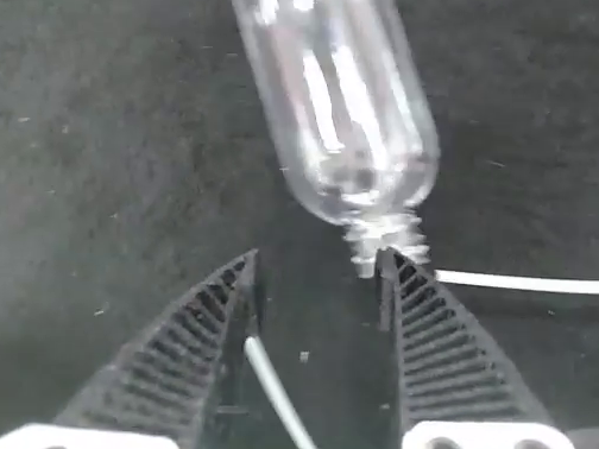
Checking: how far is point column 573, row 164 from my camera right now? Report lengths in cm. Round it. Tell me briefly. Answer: 15 cm.
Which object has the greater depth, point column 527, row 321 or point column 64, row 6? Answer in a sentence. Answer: My answer is point column 64, row 6.
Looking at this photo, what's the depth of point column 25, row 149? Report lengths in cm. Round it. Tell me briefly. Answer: 18 cm, roughly.
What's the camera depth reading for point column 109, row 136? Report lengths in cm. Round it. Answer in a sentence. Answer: I'd say 18 cm.
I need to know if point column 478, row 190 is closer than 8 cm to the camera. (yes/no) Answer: No
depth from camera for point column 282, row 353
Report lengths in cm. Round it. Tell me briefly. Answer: About 16 cm from the camera.
